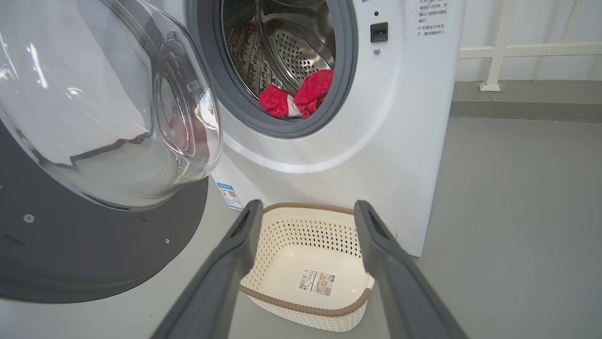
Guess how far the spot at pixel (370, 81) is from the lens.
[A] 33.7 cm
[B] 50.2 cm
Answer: [A] 33.7 cm
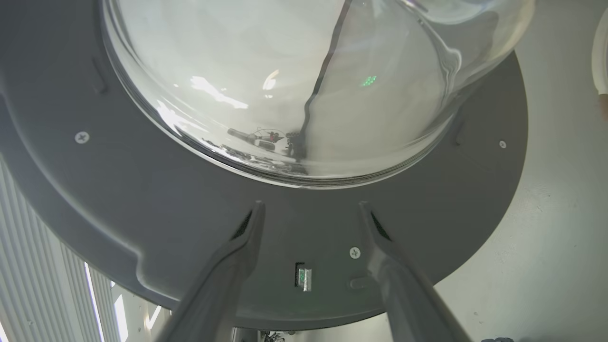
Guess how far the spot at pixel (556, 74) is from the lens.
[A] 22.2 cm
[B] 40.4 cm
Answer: [B] 40.4 cm
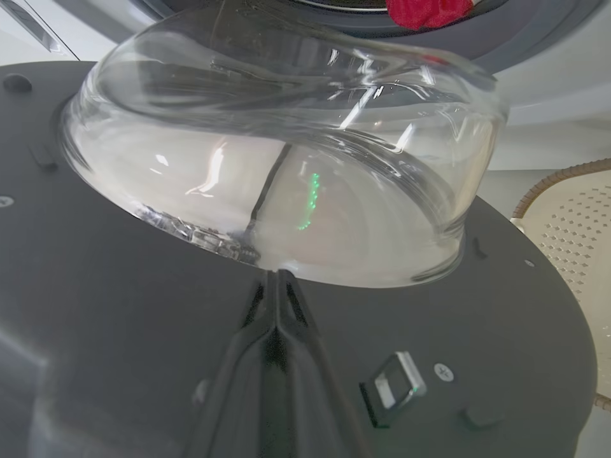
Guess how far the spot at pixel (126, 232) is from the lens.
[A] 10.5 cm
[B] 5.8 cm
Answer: [A] 10.5 cm
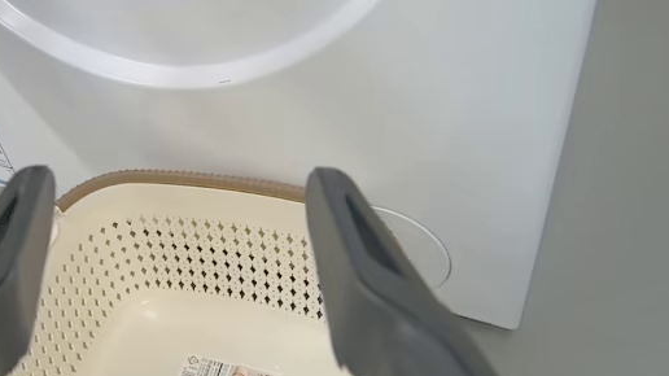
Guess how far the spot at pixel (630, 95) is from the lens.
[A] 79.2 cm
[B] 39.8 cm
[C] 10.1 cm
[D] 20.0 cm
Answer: [A] 79.2 cm
